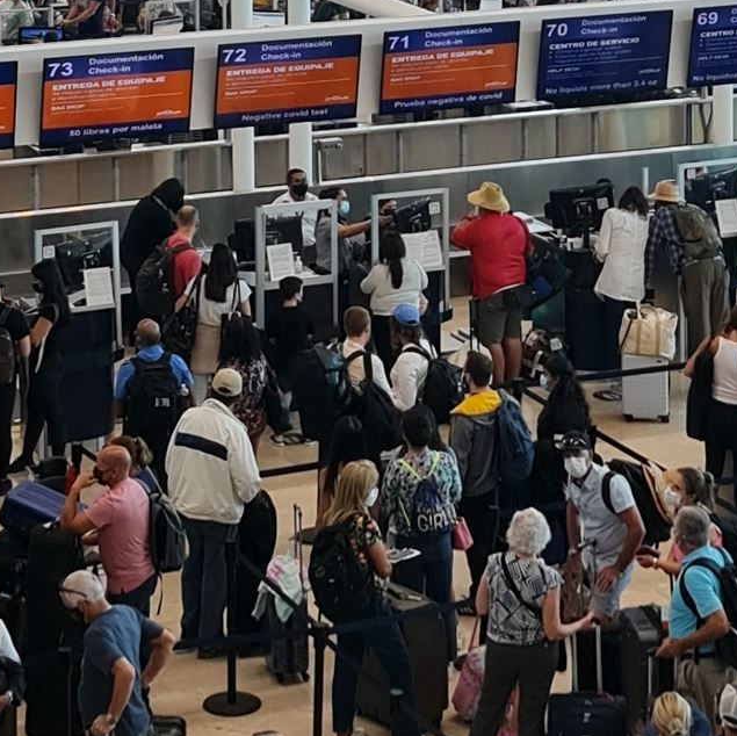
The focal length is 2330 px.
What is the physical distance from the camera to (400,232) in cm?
1435

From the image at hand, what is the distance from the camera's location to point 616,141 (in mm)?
17418

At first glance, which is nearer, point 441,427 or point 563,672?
point 563,672

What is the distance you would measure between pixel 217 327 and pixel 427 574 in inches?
134

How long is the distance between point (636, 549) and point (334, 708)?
1.37 meters

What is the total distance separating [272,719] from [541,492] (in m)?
1.78

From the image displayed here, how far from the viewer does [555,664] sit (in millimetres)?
8536

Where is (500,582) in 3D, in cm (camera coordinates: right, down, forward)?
(48, 77, 840)

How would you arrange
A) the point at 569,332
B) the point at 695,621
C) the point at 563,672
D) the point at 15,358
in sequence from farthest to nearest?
the point at 569,332 → the point at 15,358 → the point at 563,672 → the point at 695,621

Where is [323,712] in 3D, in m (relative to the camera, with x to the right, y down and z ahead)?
(-0.19, 1.44, 9.77)

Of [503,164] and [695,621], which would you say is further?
[503,164]

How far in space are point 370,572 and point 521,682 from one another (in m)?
0.79

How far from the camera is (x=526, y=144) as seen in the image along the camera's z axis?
17.2 m

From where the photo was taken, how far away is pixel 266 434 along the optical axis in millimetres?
13840

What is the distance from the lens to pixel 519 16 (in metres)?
13.5

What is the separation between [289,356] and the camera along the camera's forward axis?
13.3 metres

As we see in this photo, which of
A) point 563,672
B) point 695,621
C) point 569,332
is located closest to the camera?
point 695,621

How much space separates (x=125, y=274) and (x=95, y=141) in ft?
6.99

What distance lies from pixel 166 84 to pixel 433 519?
13.7ft

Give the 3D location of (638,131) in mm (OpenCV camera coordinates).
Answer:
(2033, -1775, 17494)

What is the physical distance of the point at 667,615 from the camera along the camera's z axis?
8.76m

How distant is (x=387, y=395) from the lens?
1107 centimetres

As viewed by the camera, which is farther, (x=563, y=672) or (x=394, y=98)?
(x=394, y=98)
